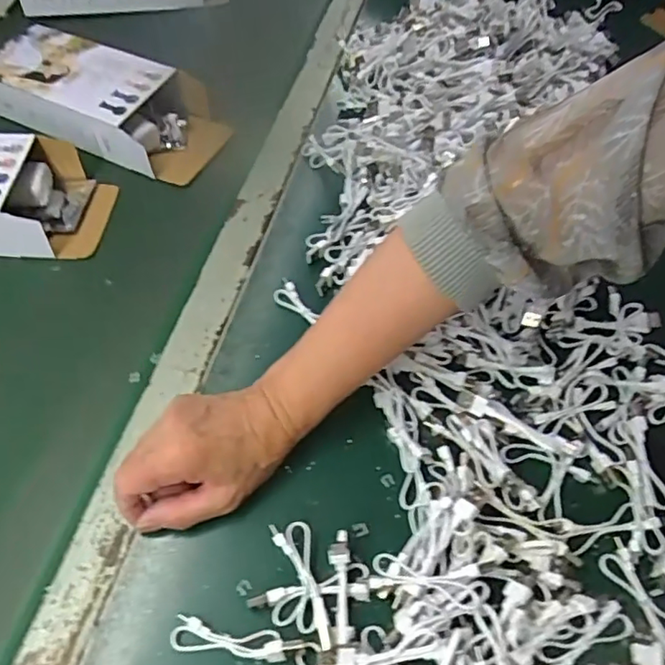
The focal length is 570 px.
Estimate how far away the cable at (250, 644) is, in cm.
33.9
